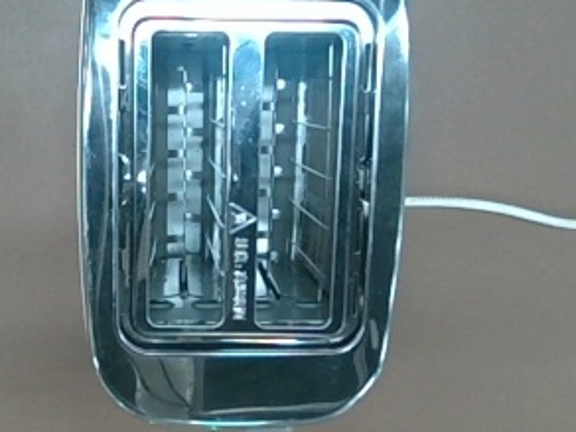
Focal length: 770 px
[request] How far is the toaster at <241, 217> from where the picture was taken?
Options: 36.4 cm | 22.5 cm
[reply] 36.4 cm
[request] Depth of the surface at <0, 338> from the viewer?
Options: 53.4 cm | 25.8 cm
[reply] 53.4 cm
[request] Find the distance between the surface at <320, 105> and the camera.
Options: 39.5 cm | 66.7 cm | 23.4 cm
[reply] 39.5 cm
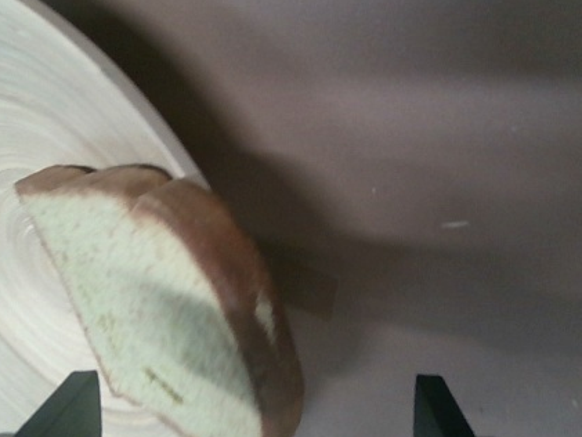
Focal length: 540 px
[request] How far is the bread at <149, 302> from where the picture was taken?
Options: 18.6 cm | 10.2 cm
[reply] 18.6 cm
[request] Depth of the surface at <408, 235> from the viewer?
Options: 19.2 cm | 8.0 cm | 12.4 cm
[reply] 19.2 cm
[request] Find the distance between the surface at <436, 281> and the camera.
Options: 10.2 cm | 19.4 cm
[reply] 19.4 cm
